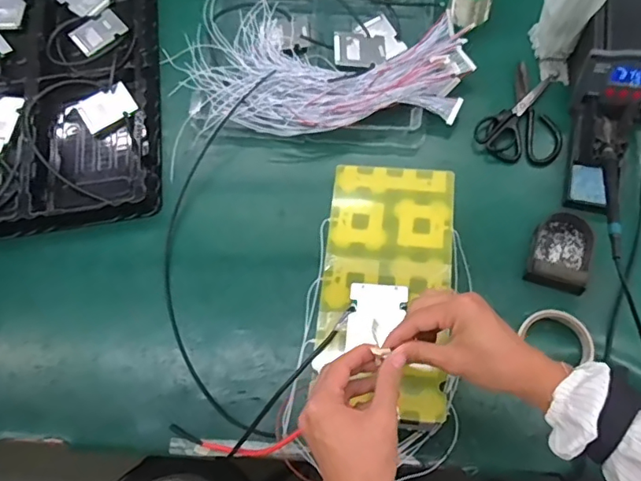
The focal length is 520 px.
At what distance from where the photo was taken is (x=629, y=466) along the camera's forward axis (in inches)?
13.68

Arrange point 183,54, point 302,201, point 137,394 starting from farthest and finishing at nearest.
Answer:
point 183,54
point 302,201
point 137,394

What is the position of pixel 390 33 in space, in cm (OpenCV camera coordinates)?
(11.3, -33.0, 81.9)

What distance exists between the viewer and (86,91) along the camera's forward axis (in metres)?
0.826

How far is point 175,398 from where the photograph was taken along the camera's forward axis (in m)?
0.672

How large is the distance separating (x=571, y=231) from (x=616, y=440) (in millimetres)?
380

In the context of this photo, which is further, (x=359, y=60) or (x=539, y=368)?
(x=359, y=60)

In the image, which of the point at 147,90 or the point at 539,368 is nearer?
the point at 539,368

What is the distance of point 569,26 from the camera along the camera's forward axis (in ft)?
2.299

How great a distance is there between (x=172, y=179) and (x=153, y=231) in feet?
0.304

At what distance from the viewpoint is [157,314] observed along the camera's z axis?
70.9 cm

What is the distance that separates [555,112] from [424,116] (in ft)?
0.641

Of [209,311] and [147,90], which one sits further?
[147,90]

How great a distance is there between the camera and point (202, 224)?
743 mm

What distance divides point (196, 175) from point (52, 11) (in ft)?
1.341

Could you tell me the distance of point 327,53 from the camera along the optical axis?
81.0 cm

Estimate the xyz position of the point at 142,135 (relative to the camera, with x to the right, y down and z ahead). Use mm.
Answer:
(-256, -153, 776)

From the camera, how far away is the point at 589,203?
26.70 inches

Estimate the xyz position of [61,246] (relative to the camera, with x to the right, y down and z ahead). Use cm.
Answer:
(-36.1, 0.8, 75.8)

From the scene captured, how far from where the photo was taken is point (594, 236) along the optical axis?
657mm

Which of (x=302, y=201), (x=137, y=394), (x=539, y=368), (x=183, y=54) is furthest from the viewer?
(x=183, y=54)

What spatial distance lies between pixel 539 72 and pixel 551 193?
0.704 ft

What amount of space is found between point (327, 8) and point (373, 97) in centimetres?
18.9
